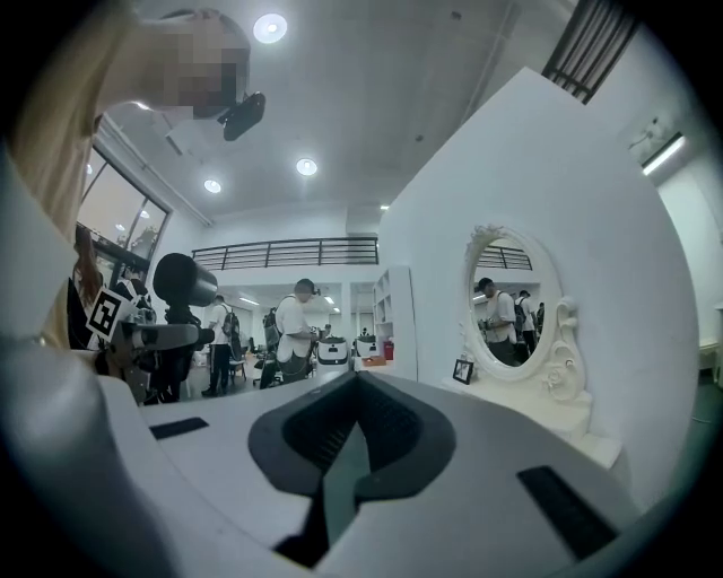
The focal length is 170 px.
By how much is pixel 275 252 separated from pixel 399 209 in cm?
390.4

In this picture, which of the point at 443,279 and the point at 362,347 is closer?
the point at 443,279

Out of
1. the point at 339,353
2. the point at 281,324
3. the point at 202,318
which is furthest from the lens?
the point at 202,318

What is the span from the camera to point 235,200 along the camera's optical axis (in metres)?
4.523

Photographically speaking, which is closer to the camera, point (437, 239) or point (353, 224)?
point (437, 239)

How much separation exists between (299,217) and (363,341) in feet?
14.039

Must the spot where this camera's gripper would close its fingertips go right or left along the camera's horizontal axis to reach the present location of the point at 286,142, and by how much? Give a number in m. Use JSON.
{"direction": "left", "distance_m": 1.822}

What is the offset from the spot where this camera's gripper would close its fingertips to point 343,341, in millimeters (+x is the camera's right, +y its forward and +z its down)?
(-310, 3188, 1014)

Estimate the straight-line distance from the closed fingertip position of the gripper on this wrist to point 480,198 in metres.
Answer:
1.082

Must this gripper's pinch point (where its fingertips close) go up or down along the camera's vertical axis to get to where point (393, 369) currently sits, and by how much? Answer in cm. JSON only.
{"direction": "down", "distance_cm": 85.1}

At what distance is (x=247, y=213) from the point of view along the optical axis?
5.103 m

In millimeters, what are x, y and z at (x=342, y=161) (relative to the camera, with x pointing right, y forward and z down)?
(-459, 3961, -3414)

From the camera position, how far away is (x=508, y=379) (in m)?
0.535

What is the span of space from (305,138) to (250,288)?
4.380m

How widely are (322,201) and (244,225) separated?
110.74 inches

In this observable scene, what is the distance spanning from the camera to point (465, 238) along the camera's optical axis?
0.939 meters

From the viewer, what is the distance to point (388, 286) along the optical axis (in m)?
2.089

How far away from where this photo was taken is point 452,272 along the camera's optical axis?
3.664ft

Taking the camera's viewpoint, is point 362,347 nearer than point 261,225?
Yes

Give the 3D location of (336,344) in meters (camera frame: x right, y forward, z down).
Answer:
(-0.461, 3.182, 1.102)

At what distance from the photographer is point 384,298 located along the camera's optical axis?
2.255 meters

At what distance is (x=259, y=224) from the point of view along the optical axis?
16.357 feet

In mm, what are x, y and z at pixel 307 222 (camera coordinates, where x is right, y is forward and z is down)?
(-1632, 5014, -2051)

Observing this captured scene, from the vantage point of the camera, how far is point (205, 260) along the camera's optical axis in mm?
4649

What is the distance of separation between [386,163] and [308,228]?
2977mm

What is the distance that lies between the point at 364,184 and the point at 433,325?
4774mm

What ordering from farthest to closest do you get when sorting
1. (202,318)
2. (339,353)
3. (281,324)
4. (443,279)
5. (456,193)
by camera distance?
1. (202,318)
2. (339,353)
3. (281,324)
4. (443,279)
5. (456,193)
